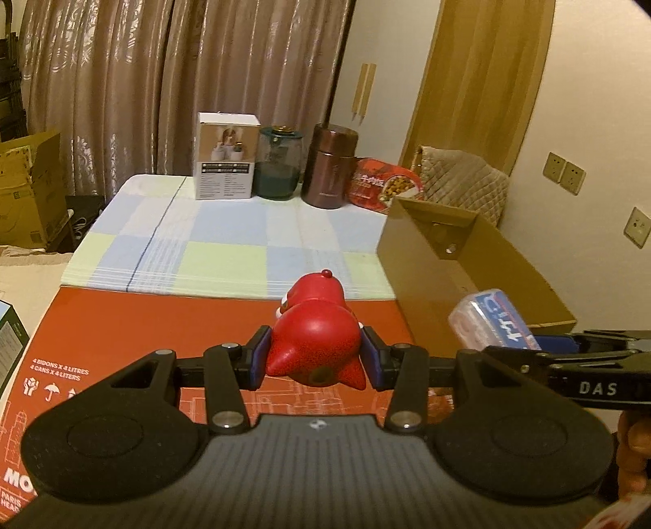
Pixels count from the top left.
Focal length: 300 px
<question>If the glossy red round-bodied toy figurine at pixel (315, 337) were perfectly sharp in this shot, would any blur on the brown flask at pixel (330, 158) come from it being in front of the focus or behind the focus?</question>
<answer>behind the focus</answer>
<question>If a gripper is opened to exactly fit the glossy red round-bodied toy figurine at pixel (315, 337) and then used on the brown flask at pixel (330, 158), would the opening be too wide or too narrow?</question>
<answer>too narrow</answer>
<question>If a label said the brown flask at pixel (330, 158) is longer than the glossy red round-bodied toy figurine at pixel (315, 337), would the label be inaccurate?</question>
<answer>no</answer>
